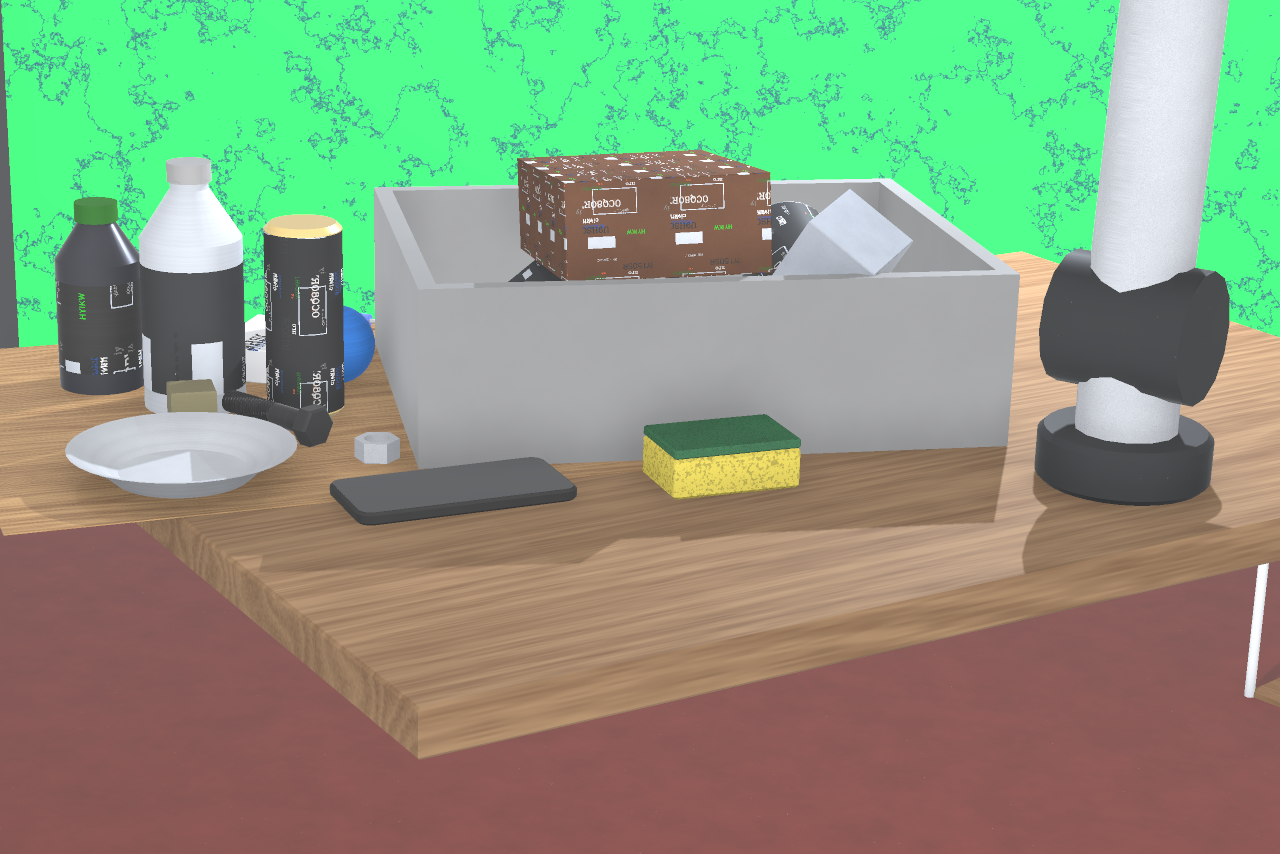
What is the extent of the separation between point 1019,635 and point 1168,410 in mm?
1731

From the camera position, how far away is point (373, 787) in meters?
2.822

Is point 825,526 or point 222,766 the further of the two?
point 222,766

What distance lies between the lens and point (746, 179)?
1652 millimetres

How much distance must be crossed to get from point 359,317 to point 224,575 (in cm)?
35.3

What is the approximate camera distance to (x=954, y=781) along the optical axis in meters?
2.875

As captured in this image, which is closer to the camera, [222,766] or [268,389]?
[268,389]

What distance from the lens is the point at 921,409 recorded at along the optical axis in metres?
1.677

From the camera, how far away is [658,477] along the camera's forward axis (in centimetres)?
159.8

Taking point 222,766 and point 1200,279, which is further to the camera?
point 222,766

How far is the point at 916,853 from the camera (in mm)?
2703

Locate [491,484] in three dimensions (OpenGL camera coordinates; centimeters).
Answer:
(-9.3, -3.6, -157.1)

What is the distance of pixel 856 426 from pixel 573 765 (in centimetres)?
129.8

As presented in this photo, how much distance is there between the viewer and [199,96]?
4028 millimetres

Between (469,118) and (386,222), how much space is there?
2.268m

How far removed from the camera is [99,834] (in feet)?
8.850

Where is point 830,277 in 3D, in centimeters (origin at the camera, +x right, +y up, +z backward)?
(12.5, 9.8, -164.0)
